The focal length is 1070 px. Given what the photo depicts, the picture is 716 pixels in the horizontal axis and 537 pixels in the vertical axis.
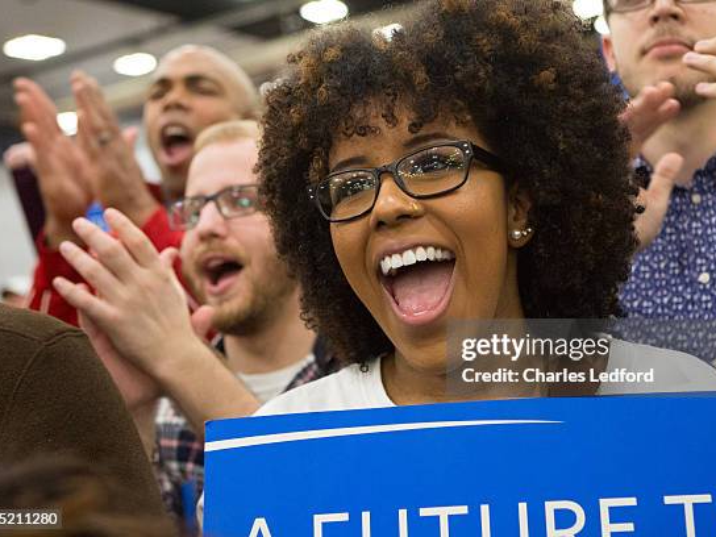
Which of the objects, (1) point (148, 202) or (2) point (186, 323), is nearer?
(2) point (186, 323)

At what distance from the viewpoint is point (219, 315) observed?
2415 mm

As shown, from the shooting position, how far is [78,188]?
2.64 m

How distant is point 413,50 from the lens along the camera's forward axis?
140 cm

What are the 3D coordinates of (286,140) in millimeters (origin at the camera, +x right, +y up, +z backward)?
(-102, 182, -1517)

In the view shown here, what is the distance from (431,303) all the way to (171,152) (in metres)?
2.09

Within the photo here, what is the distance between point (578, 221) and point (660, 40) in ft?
2.40

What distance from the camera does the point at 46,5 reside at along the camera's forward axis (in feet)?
24.4

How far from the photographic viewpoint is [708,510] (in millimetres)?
1049

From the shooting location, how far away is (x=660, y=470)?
3.49ft

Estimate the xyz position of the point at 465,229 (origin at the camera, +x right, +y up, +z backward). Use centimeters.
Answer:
(13, 5, -133)

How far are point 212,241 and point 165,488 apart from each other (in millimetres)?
554

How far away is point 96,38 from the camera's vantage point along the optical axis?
27.0 feet

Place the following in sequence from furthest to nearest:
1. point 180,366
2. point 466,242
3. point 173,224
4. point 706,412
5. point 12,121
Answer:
1. point 12,121
2. point 173,224
3. point 180,366
4. point 466,242
5. point 706,412

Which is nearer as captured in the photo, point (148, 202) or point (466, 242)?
point (466, 242)

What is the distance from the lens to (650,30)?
2.01m

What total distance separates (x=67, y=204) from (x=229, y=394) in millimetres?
984

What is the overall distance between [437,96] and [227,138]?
1244 mm

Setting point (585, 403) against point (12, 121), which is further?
point (12, 121)

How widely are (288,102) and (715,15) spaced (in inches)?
35.7

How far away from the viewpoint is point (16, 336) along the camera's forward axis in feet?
3.98

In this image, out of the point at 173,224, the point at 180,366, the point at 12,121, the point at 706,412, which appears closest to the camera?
the point at 706,412

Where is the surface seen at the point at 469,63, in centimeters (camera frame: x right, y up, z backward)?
(14, 27, -138)
